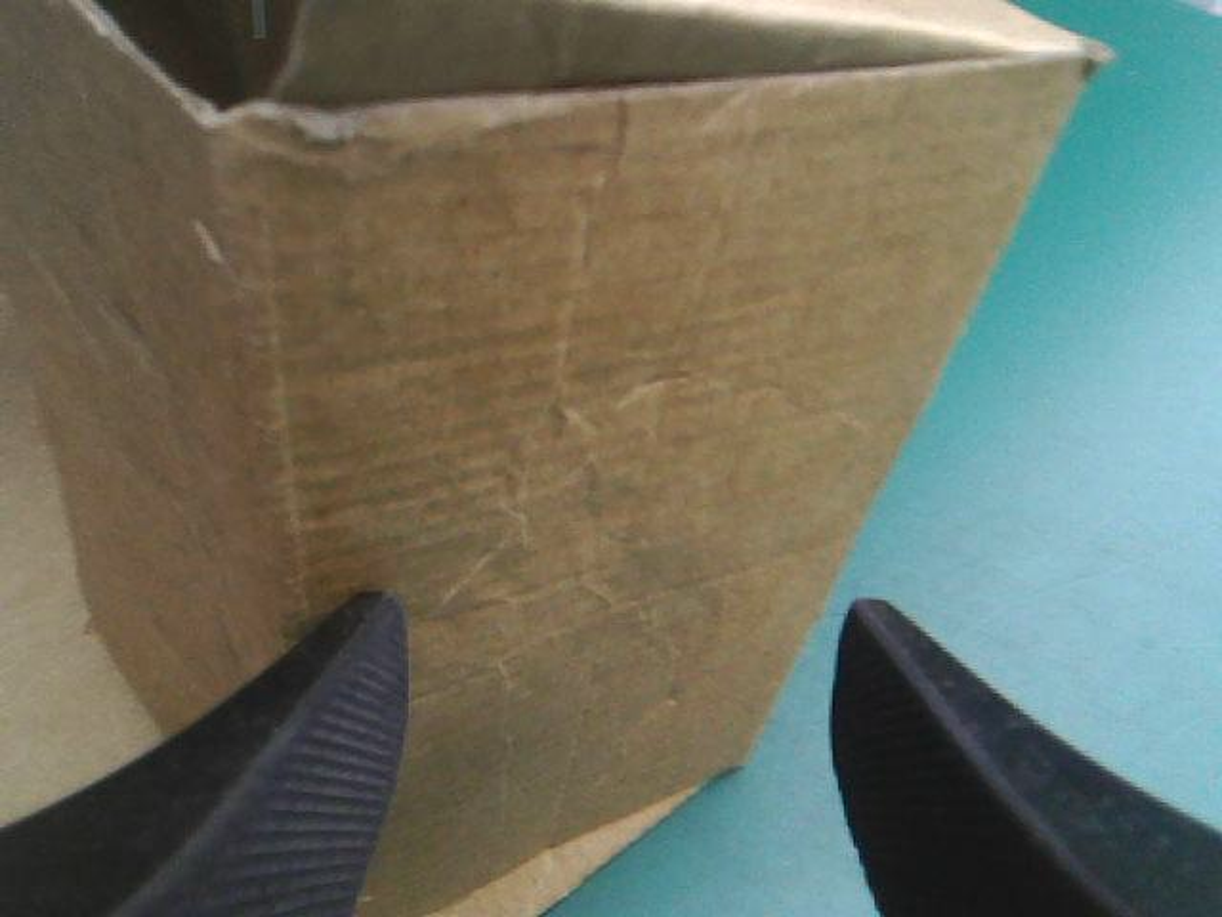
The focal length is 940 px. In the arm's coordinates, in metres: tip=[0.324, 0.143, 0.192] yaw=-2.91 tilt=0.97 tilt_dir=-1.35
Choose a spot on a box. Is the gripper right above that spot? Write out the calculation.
Box: pixel (541, 319)
Going straight down, the gripper lands at: (593, 843)
Gap right in the image ≈ -0.011 m
Gap up in the image ≈ 0.026 m
Image right, in the arm's axes = (cos(yaw), sin(yaw)) = (cos(-2.91), sin(-2.91)) = (-0.973, -0.230)
Image up, in the arm's axes = (-sin(yaw), cos(yaw)) = (0.230, -0.973)
Move = gap right * image right + gap up * image up = -0.011 * (-0.973, -0.230) + 0.026 * (0.230, -0.973) = (0.017, -0.023) m
New position = tip + move = (0.324, 0.143) + (0.017, -0.023) = (0.341, 0.120) m
Distance to move = sqrt(0.017^2 + (-0.023)^2) = 0.029 m
Lined up (within 0.02 m)? 0.029 >= 0.02, so no
